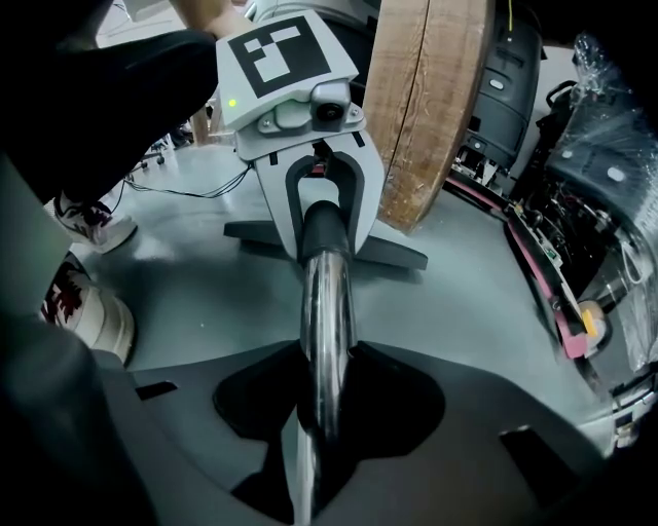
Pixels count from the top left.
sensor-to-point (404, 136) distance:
18.5 cm
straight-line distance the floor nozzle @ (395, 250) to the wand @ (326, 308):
12.4 cm
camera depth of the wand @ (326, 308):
9.5 cm
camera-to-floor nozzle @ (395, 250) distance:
17.8 cm
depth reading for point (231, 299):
16.1 cm
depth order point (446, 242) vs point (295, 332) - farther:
point (446, 242)
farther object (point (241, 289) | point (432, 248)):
point (432, 248)
